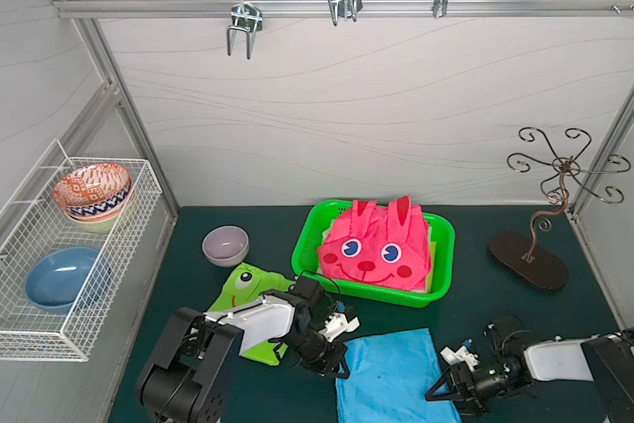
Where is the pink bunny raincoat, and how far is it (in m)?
(388, 246), 1.036 m
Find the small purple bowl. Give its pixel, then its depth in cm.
(225, 246), 110.6 cm
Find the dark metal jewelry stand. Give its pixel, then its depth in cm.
(515, 257), 110.6 cm
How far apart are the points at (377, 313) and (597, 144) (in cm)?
71.9
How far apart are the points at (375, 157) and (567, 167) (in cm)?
47.6
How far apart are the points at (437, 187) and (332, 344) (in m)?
0.58
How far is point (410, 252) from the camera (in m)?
1.04
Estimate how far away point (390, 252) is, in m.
1.03
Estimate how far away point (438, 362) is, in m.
0.92
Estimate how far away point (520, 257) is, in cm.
110.4
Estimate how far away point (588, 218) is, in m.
1.25
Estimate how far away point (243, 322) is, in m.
0.58
